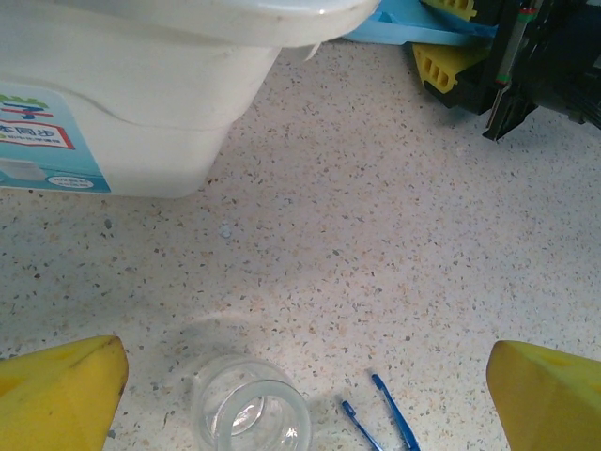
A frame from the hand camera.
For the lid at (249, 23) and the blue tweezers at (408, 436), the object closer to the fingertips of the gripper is the lid.
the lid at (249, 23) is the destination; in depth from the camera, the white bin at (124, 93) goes closer
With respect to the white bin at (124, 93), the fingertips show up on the right side of the frame.
